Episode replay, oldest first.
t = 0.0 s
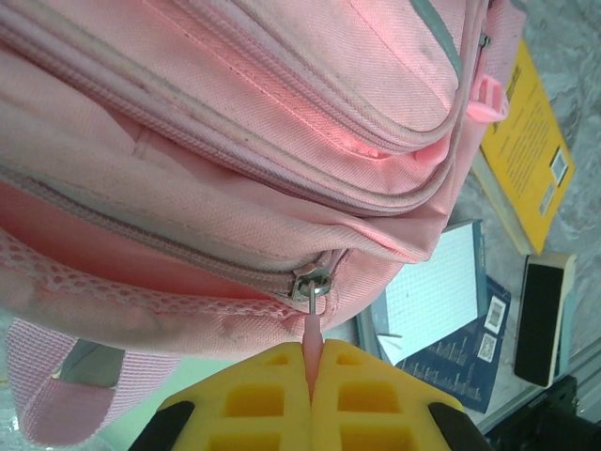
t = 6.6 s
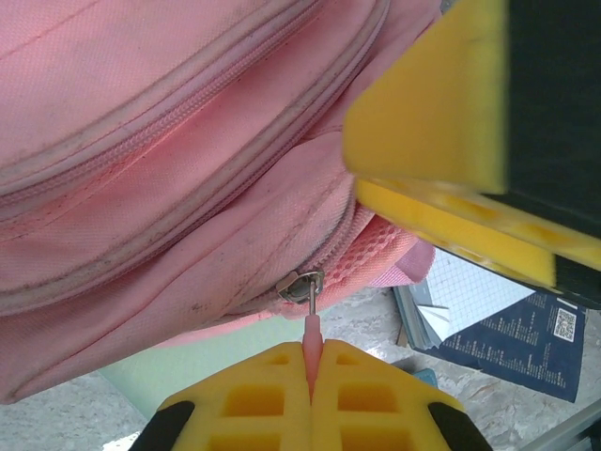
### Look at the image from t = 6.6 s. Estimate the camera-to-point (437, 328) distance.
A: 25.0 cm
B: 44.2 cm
A

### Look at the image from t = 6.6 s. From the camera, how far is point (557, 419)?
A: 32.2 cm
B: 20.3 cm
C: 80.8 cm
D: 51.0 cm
A

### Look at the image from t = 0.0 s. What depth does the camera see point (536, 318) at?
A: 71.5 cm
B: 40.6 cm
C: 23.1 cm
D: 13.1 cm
B

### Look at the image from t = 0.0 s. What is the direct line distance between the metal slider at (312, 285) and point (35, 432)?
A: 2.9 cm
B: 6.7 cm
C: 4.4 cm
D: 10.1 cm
D

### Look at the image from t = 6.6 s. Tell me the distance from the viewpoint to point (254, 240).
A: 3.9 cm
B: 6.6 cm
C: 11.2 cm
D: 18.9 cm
C

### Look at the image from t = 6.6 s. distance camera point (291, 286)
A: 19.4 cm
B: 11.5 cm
B

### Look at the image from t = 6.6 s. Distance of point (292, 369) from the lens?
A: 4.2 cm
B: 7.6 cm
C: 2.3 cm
B

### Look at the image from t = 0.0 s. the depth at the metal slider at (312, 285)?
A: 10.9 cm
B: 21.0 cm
A

